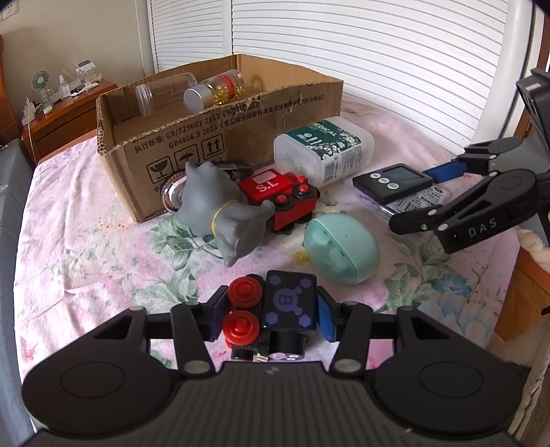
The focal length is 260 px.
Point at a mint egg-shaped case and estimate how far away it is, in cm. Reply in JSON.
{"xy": [340, 247], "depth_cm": 16.5}
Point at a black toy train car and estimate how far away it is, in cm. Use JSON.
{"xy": [287, 306], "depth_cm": 12.9}
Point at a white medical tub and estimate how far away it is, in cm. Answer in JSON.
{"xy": [323, 150], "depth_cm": 20.9}
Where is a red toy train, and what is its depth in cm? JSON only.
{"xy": [280, 200], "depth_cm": 18.2}
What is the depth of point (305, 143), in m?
0.216
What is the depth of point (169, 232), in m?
0.201
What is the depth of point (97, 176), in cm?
25.6
